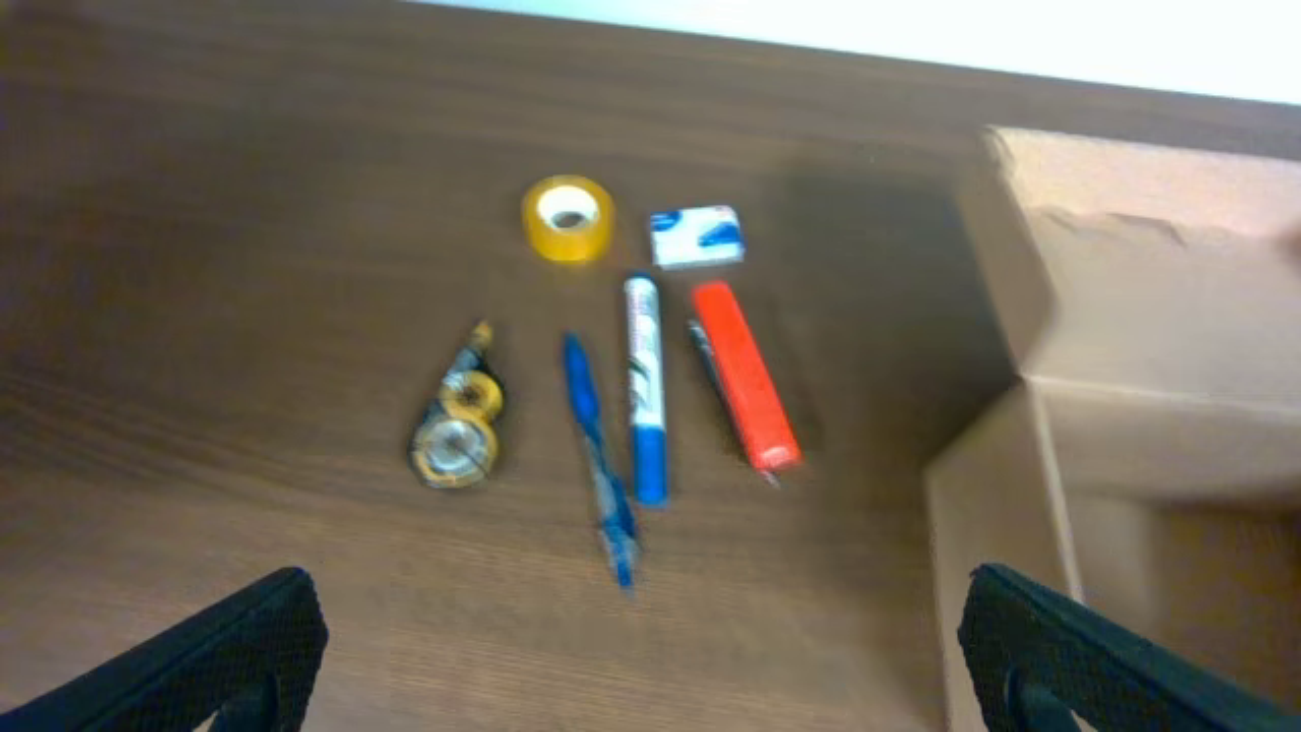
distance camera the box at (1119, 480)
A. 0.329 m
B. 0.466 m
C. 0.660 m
A
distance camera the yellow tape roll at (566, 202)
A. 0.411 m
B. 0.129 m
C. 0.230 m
A
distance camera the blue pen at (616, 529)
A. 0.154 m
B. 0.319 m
B
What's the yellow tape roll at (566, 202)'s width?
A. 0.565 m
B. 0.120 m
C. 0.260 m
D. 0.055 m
D
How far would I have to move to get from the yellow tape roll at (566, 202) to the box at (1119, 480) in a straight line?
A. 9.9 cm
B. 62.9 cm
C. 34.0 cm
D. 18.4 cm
C
